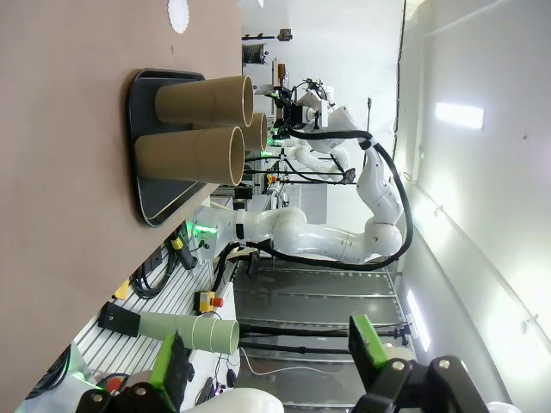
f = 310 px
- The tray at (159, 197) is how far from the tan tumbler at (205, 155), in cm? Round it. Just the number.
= 19
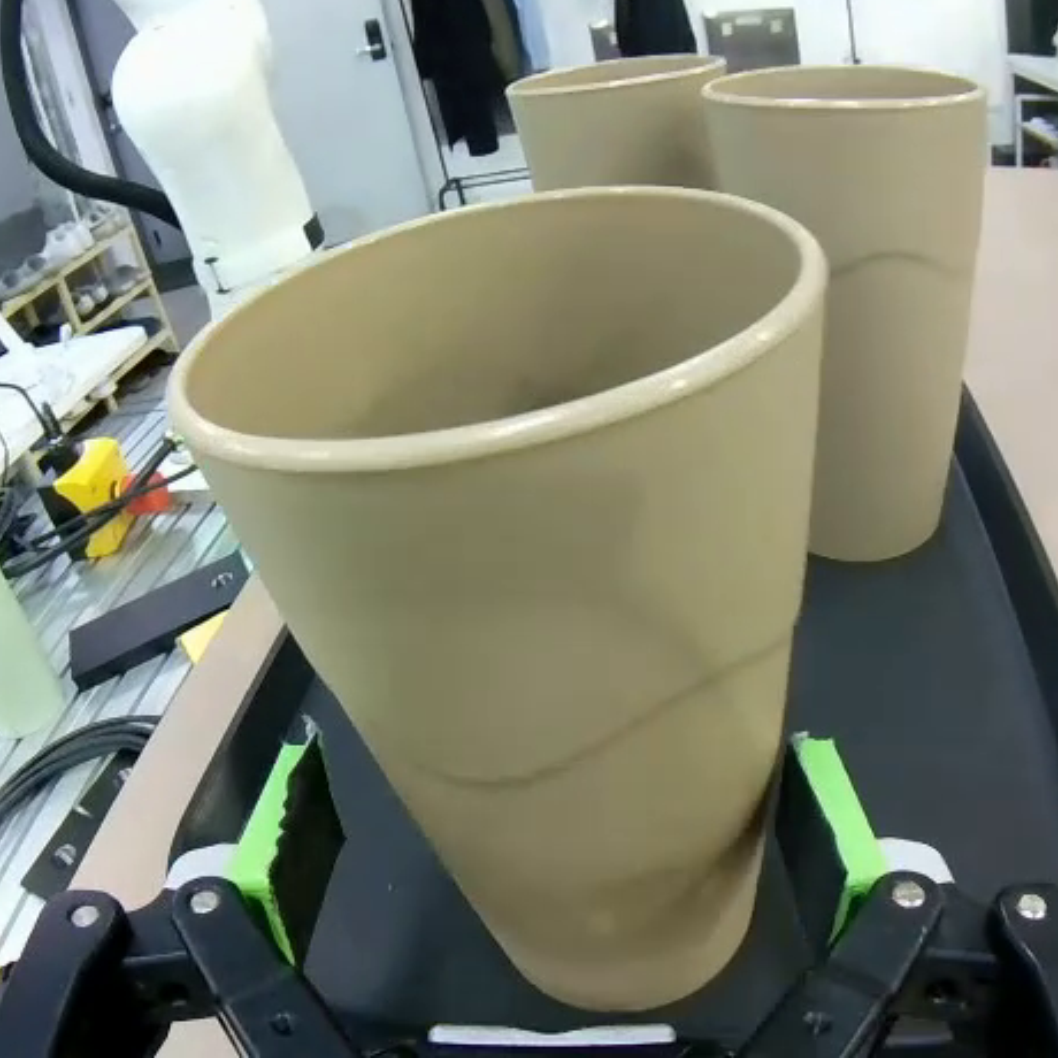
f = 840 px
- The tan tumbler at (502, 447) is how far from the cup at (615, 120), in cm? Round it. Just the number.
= 24
